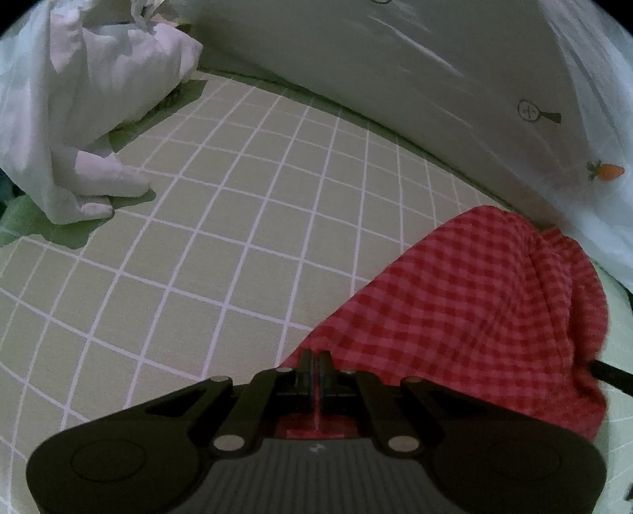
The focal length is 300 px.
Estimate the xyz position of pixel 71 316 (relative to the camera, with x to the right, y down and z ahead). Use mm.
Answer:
(-147, 15, 136)

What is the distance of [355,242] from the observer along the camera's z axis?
216 millimetres

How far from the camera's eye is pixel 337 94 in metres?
0.291

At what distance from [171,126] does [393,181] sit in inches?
8.77

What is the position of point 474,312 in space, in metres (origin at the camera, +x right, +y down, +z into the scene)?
(0.116, 0.015, 0.194)

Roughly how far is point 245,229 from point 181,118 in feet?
0.535

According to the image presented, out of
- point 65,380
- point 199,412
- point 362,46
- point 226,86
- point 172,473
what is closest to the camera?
point 172,473

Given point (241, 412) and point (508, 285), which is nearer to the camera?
point (241, 412)

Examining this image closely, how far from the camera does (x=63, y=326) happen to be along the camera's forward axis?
13.2 cm

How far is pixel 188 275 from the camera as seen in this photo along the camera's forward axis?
17.0 centimetres

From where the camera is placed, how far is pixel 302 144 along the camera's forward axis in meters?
0.259

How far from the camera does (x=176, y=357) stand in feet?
0.482

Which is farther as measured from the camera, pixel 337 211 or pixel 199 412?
pixel 337 211

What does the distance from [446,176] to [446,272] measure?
0.535 ft

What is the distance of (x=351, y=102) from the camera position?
294 mm

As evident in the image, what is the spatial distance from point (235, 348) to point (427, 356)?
11.4cm

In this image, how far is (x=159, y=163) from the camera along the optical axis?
0.206m

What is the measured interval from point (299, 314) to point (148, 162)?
0.180 meters

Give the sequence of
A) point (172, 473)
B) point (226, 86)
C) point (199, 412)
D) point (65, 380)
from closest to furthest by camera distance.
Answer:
point (172, 473) → point (199, 412) → point (65, 380) → point (226, 86)

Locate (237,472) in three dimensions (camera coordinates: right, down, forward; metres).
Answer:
(-0.015, 0.036, 0.050)

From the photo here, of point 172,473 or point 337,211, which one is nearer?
point 172,473

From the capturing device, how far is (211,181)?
0.210 meters

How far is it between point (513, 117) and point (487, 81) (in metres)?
0.048
